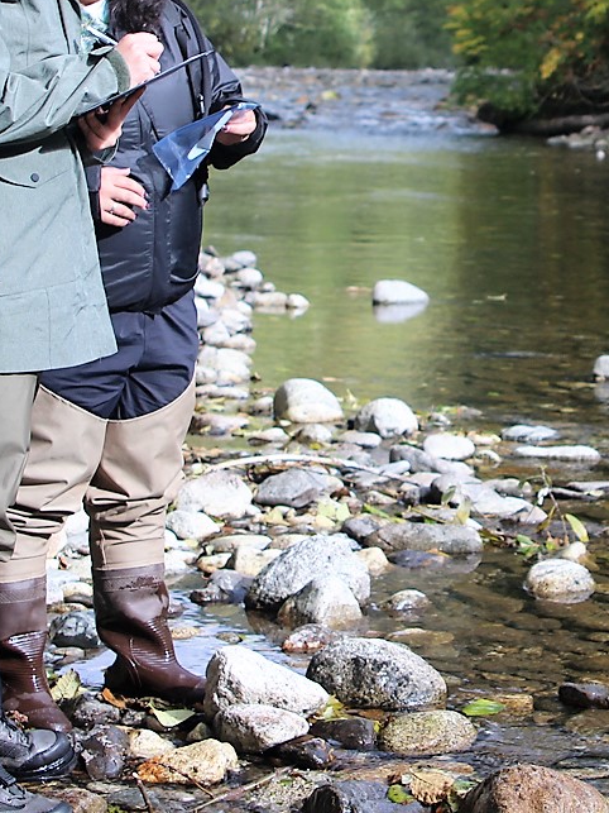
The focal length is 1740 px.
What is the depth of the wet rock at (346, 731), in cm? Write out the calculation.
Edges: (310, 732), (375, 732)
True span ≈ 12.8 cm
Span in pixels = 375 - 310 = 65 px
Depth = focal length × true span / span in pixels = 1740 × 12.8 / 65 = 342.6 cm
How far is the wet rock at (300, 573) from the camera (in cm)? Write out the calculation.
Edges: (249, 589), (370, 581)
True span ≈ 30.5 cm
Span in pixels = √((370 - 249)² + (589 - 581)²) = 121 px
Depth = focal length × true span / span in pixels = 1740 × 30.5 / 121 = 438.6 cm
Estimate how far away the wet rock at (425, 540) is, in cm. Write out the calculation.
Edges: (366, 540), (483, 542)
True span ≈ 32.9 cm
Span in pixels = √((483 - 366)² + (542 - 540)²) = 117 px
Depth = focal length × true span / span in pixels = 1740 × 32.9 / 117 = 489.3 cm
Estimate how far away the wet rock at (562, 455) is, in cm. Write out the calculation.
Edges: (512, 450), (601, 455)
True span ≈ 30.7 cm
Span in pixels = √((601 - 512)² + (455 - 450)²) = 89 px
Depth = focal length × true span / span in pixels = 1740 × 30.7 / 89 = 600.2 cm
